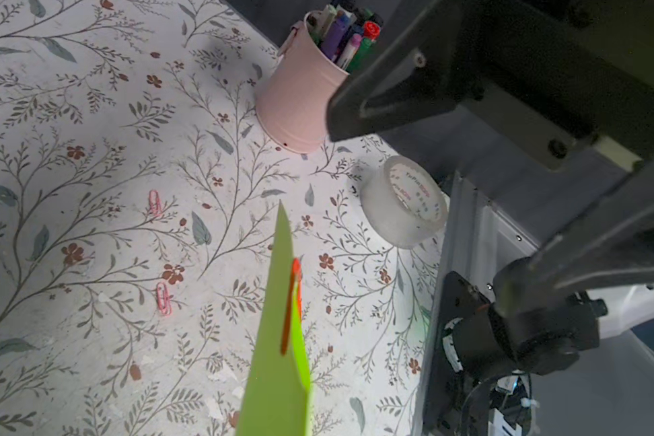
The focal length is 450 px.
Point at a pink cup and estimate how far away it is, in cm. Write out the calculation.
Pixel: (295, 93)
Edges: (277, 142), (323, 55)
Size in the image = sqrt((323 - 277)^2 + (142 - 55)^2) = 98 px
Actual size ≈ 10.8 cm
Distance from the camera = focal length * actual size / size in the image = 450 * 10.8 / 98 = 49.6 cm
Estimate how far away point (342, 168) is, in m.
0.560
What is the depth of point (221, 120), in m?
0.493
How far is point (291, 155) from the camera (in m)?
0.523
